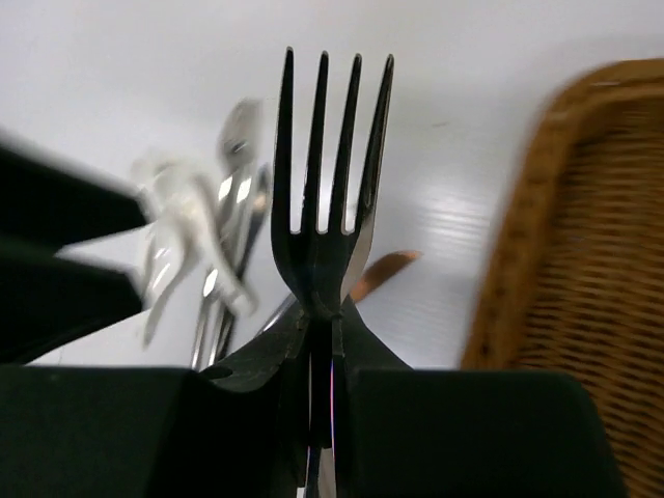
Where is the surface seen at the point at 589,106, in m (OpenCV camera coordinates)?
(0.106, -0.059, 0.171)

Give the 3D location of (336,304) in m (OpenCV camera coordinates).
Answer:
(-0.001, 0.016, 0.113)

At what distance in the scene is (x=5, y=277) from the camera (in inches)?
4.18

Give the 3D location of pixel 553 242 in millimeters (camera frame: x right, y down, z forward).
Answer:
(117, -2, 222)

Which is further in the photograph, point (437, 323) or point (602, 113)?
point (437, 323)

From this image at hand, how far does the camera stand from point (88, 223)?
16.0 centimetres

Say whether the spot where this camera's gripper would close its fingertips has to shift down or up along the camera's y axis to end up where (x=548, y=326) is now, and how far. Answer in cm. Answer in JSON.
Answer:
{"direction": "down", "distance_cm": 2.6}

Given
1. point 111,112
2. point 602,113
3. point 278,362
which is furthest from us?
point 111,112

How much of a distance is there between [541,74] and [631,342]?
0.155 meters

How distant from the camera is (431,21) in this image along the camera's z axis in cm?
25.7

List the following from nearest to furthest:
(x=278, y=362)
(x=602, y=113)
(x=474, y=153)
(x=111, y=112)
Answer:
(x=278, y=362)
(x=602, y=113)
(x=474, y=153)
(x=111, y=112)

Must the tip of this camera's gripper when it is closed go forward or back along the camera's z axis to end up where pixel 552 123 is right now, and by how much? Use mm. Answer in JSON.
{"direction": "forward", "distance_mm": 26}

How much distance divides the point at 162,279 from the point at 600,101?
335 mm

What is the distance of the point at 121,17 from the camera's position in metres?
0.382

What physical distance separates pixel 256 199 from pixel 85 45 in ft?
0.881

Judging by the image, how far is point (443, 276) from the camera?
25.8 cm

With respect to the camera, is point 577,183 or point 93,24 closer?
point 577,183

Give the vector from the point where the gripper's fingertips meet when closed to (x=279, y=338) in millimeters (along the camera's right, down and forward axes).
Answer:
(-9, 3, -54)

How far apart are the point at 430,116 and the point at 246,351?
0.704 feet

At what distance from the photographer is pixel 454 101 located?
25.2 cm

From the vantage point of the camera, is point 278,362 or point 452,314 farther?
point 452,314

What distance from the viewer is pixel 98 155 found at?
402 millimetres

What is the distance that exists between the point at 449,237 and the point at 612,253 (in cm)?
8.7

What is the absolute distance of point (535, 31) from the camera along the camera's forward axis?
0.759 ft

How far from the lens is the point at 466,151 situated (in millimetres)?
250

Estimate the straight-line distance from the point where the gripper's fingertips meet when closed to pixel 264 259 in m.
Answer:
0.177

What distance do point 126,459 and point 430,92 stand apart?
0.266m
